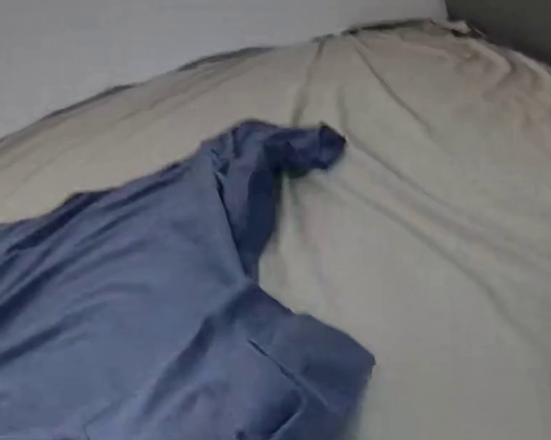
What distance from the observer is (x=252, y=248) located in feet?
1.184

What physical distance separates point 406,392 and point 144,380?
172 millimetres

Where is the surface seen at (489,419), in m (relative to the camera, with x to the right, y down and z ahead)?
(0.127, 0.108, 0.192)

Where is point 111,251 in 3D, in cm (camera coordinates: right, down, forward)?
(-17.1, 2.9, 39.8)

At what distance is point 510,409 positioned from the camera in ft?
0.635

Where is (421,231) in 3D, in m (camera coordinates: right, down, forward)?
(0.128, 0.007, 0.343)

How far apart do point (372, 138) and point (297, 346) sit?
1.184ft

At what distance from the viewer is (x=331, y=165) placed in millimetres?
478

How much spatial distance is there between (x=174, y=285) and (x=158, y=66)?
1.254 metres

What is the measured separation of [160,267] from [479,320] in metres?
0.269

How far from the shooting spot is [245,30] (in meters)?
1.309

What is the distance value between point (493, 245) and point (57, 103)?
5.209ft

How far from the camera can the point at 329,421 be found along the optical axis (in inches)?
7.88

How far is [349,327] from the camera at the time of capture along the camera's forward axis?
0.893 ft

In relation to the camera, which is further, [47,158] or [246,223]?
[47,158]

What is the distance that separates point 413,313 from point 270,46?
4.145 feet

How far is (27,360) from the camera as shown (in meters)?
0.299

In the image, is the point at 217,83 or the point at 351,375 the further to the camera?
the point at 217,83

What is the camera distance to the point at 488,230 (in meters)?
0.327

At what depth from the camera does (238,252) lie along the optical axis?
344mm

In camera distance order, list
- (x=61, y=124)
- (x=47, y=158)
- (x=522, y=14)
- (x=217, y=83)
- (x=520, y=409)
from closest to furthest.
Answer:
(x=520, y=409)
(x=522, y=14)
(x=47, y=158)
(x=217, y=83)
(x=61, y=124)

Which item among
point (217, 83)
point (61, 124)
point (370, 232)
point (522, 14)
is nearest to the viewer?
point (370, 232)

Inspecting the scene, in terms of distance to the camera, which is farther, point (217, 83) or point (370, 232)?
point (217, 83)
